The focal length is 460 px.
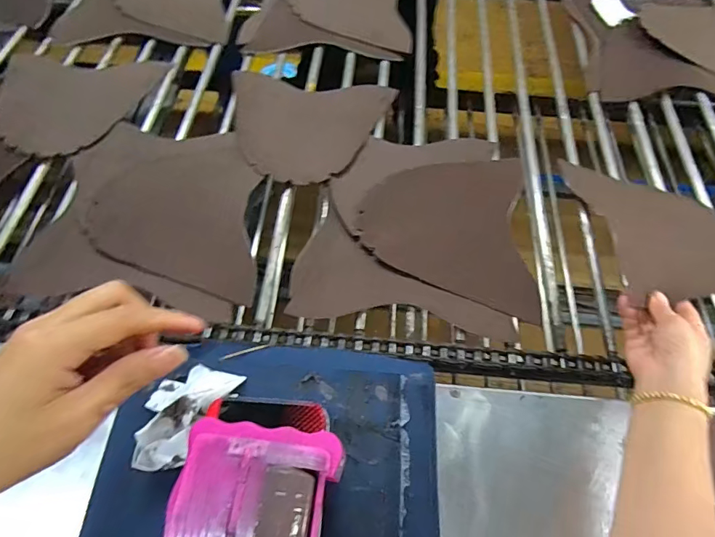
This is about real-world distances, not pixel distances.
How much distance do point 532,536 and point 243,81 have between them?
2.306 feet

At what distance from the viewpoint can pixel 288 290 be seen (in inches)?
21.39

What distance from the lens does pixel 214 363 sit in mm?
472

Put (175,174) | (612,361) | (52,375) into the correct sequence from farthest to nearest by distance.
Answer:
(175,174)
(612,361)
(52,375)

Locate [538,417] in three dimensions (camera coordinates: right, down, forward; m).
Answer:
(0.185, 0.151, 0.466)

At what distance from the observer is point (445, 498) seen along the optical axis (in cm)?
42.2

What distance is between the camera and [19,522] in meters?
0.40

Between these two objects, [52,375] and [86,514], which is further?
[86,514]

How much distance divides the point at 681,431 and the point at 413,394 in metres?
0.23

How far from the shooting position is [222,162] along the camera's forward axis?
0.66m

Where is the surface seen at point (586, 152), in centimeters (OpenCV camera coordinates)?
(34.3, -17.3, 68.4)

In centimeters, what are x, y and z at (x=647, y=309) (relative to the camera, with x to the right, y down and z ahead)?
(30.7, 4.3, 48.3)

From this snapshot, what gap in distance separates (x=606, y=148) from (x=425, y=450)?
52.8 centimetres

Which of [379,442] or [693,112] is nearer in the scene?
[379,442]

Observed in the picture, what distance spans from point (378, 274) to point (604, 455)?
0.30 m

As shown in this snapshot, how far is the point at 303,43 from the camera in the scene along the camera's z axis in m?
0.78

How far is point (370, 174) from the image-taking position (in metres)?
0.63

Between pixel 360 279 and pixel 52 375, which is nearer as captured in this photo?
pixel 52 375

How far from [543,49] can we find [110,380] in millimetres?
839

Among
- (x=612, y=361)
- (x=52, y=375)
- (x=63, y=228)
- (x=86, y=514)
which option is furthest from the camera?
(x=63, y=228)

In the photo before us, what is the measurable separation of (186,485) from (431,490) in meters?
0.23

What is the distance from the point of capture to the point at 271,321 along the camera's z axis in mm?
529

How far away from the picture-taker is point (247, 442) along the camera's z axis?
316 mm
